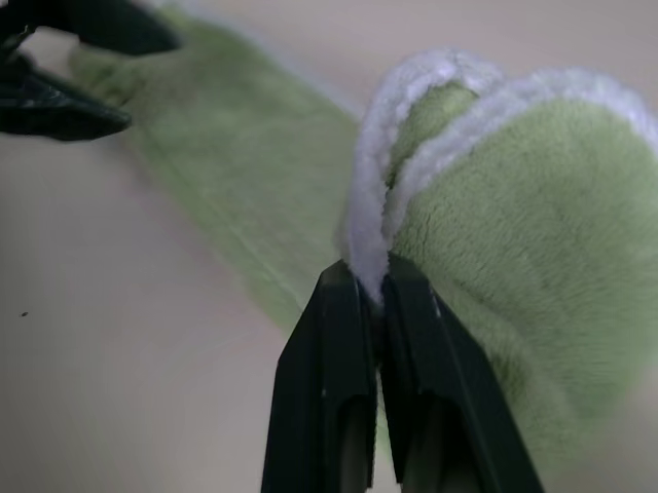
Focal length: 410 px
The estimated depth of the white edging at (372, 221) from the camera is 3.2 inches.
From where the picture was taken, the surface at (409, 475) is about 2.6 inches away.
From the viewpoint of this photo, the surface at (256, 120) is 9.7 inches away.
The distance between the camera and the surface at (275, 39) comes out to 11.5 inches.
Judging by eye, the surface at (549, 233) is 3.7 inches from the camera.
